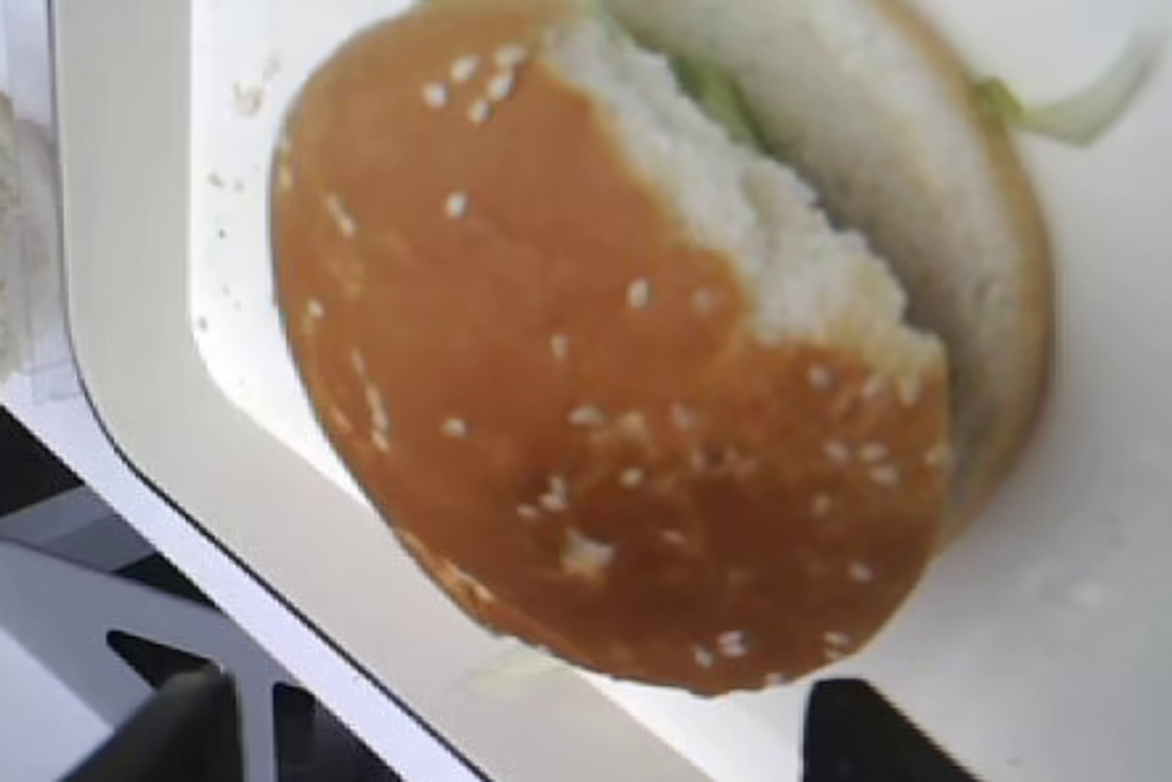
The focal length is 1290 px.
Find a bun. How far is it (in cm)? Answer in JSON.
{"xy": [632, 396], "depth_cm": 13.0}
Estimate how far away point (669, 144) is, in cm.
12.5
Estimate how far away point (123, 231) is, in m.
0.268
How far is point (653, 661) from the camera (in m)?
0.154
